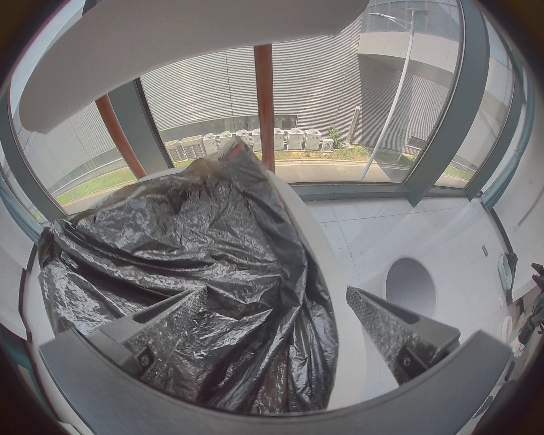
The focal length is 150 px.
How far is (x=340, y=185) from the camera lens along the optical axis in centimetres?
76.8

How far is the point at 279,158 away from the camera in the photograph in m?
0.62

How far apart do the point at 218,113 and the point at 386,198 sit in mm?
1019

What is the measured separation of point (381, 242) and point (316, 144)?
559mm

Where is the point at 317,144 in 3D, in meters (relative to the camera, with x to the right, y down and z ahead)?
(0.197, -0.316, 0.577)

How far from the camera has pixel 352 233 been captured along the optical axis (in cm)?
64.9

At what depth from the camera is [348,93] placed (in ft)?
1.32

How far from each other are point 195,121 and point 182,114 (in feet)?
0.17

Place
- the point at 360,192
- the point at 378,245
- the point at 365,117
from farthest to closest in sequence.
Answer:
the point at 360,192, the point at 378,245, the point at 365,117

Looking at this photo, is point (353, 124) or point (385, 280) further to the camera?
point (353, 124)

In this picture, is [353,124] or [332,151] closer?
[353,124]

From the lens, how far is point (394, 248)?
1.963ft

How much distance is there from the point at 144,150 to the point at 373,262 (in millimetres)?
1026

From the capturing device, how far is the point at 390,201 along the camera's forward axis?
0.79m

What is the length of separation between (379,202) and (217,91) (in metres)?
0.98

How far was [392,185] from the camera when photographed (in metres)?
0.80

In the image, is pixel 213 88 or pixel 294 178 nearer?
pixel 213 88

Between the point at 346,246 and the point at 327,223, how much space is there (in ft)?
0.46

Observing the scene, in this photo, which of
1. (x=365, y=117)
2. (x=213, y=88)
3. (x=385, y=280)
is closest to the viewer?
(x=385, y=280)

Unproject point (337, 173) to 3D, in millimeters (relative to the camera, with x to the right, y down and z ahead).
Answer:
(346, -233, 715)

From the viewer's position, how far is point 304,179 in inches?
28.74

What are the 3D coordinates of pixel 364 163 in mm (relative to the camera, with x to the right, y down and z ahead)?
(487, -286, 670)

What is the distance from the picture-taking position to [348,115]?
475 mm
